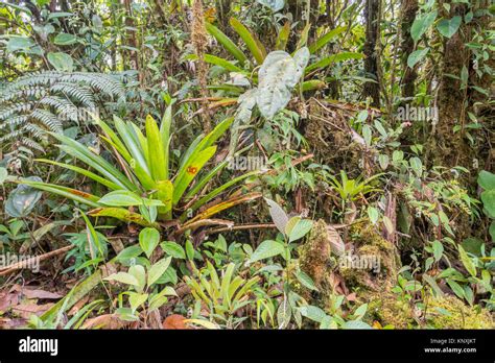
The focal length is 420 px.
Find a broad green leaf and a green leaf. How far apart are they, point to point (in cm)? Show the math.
Broad green leaf: at (84, 173), depth: about 152.8 cm
Green leaf: at (279, 79), depth: about 150.8 cm
Offset in the image plane: about 77.7 cm
Depth offset = 152.8 - 150.8 = 2.0 cm
Total distance = sqrt(offset in the image plane^2 + depth offset^2) = sqrt(77.7^2 + 2.0^2) = 77.7 cm
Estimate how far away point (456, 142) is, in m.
1.92
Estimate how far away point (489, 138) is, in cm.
192.4
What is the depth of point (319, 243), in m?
1.34
